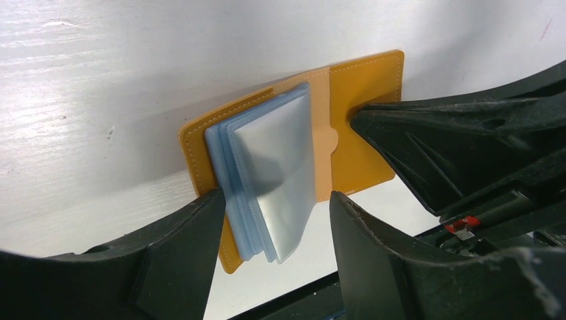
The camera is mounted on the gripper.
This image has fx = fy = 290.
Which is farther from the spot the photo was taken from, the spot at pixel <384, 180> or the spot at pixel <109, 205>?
the spot at pixel <384, 180>
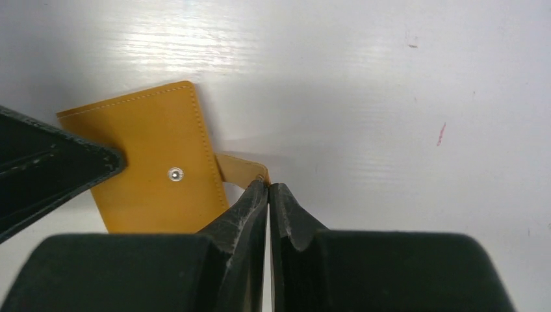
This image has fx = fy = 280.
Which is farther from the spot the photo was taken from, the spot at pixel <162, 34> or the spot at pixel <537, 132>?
the spot at pixel <537, 132>
